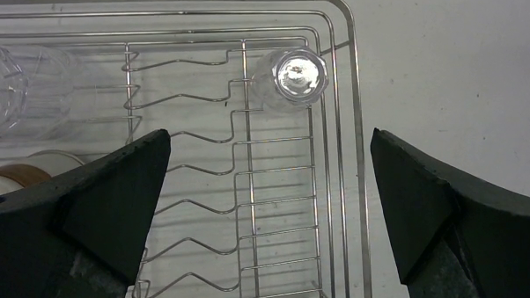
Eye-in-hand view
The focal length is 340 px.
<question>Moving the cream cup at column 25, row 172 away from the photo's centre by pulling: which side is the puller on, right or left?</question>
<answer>left</answer>
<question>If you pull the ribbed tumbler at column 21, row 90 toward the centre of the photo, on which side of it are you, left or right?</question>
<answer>right</answer>
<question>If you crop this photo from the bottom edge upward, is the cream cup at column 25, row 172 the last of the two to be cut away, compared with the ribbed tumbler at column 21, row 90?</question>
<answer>no</answer>
